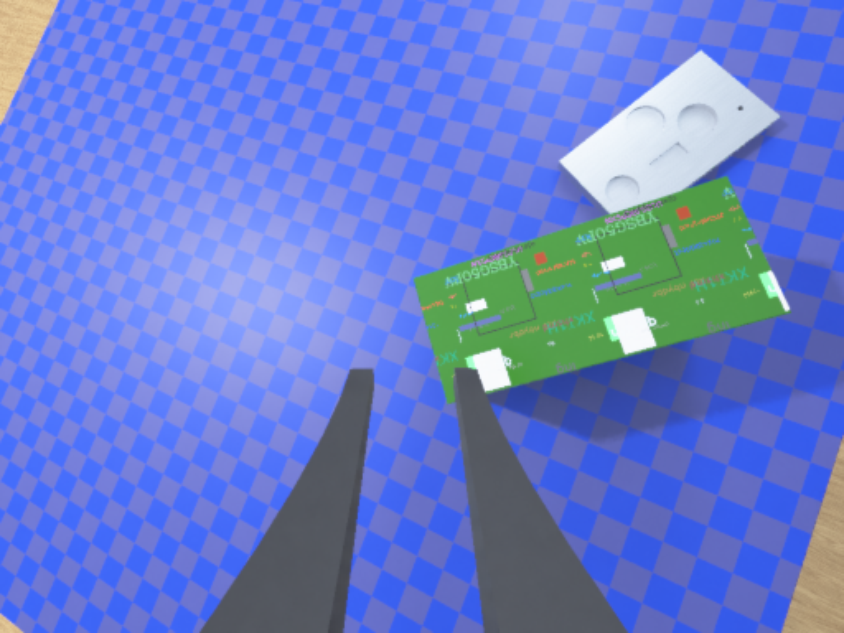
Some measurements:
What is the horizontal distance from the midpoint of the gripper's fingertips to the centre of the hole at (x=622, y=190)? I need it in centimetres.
23
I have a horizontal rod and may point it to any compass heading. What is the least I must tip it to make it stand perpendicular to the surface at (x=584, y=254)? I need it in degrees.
90
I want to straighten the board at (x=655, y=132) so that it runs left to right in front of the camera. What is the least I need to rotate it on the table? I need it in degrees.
36
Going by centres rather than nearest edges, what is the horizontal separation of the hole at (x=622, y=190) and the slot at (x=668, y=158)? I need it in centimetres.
5
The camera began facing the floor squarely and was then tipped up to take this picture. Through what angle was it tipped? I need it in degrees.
15
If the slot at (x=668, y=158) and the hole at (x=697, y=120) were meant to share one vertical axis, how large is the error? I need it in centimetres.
4
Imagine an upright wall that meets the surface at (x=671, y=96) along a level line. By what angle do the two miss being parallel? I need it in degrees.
90
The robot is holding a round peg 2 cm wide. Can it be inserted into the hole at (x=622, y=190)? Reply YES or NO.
YES
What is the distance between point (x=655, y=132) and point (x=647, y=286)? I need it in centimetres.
23
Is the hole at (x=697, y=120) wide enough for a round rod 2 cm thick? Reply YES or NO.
YES
